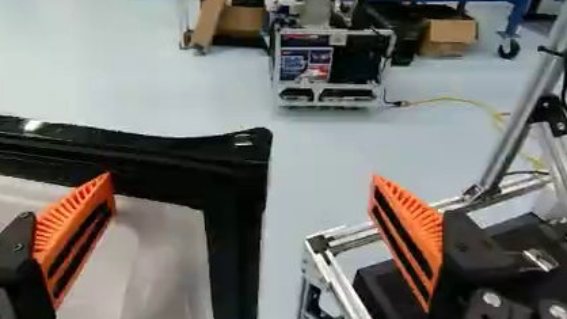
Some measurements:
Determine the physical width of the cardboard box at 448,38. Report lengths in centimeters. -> Close to 26.6 centimeters.
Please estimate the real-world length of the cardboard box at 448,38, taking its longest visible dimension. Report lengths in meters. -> Around 0.381 meters, longest side.
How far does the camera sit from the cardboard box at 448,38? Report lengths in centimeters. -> 223.8 centimeters.
